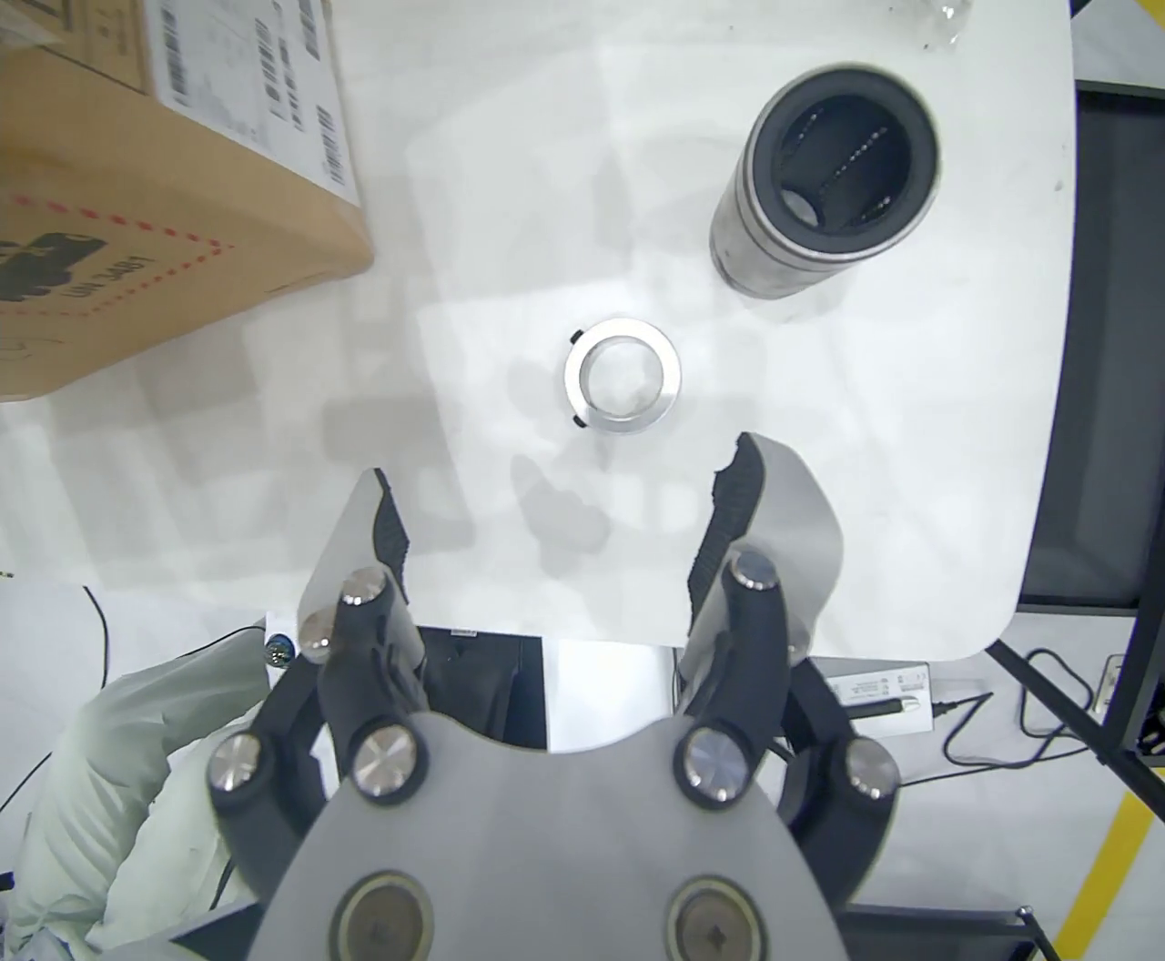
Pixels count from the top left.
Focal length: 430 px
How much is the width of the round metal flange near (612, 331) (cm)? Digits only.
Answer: 5.1
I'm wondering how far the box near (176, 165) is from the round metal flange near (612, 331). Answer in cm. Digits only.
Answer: 15.4
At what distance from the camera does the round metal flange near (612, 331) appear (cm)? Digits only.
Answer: 18.6
